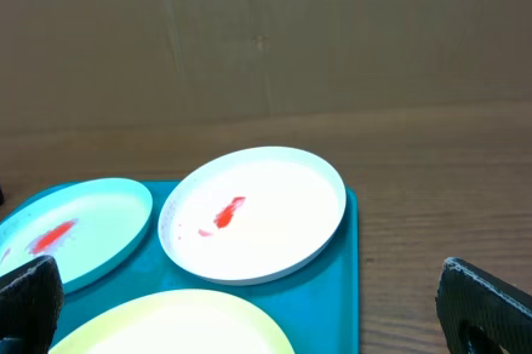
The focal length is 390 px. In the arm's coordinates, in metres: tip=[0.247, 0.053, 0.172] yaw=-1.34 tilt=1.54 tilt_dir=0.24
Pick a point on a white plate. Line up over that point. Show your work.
White plate: at (257, 216)
Where the gripper would land: below the image
Gap right in the image ≈ -0.024 m
Gap up in the image ≈ 0.252 m
Image right, in the arm's axes = (cos(yaw), sin(yaw)) = (cos(-1.34), sin(-1.34)) = (0.229, -0.973)
Image up, in the arm's axes = (-sin(yaw), cos(yaw)) = (0.973, 0.229)
Move = gap right × image right + gap up × image up = -0.024 × (0.229, -0.973) + 0.252 × (0.973, 0.229) = (0.240, 0.081) m
Target = tip + move = (0.247, 0.053) + (0.240, 0.081) = (0.487, 0.134) m
Distance to move = √(0.240² + 0.081²) = 0.253 m
Lined up before moving (within 0.02 m)? 0.253 ≥ 0.02, so no
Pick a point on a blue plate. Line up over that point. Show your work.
Blue plate: at (69, 235)
Where the gripper would land: below the image
Gap right in the image ≈ -0.240 m
Gap up in the image ≈ 0.274 m
Image right, in the arm's axes = (cos(yaw), sin(yaw)) = (cos(-1.34), sin(-1.34)) = (0.229, -0.973)
Image up, in the arm's axes = (-sin(yaw), cos(yaw)) = (0.973, 0.229)
Move = gap right × image right + gap up × image up = -0.240 × (0.229, -0.973) + 0.274 × (0.973, 0.229) = (0.212, 0.296) m
Target = tip + move = (0.247, 0.053) + (0.212, 0.296) = (0.459, 0.349) m
Distance to move = √(0.212² + 0.296²) = 0.364 m
Lined up before moving (within 0.02 m)? 0.364 ≥ 0.02, so no
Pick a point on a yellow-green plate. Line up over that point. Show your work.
Yellow-green plate: at (178, 324)
Where the gripper would land: below the image
Gap right in the image ≈ -0.087 m
Gap up in the image ≈ 0.133 m
Image right, in the arm's axes = (cos(yaw), sin(yaw)) = (cos(-1.34), sin(-1.34)) = (0.229, -0.973)
Image up, in the arm's axes = (-sin(yaw), cos(yaw)) = (0.973, 0.229)
Move = gap right × image right + gap up × image up = -0.087 × (0.229, -0.973) + 0.133 × (0.973, 0.229) = (0.109, 0.115) m
Target = tip + move = (0.247, 0.053) + (0.109, 0.115) = (0.356, 0.168) m
Distance to move = √(0.109² + 0.115²) = 0.158 m
Lined up before moving (within 0.02 m)? 0.158 ≥ 0.02, so no
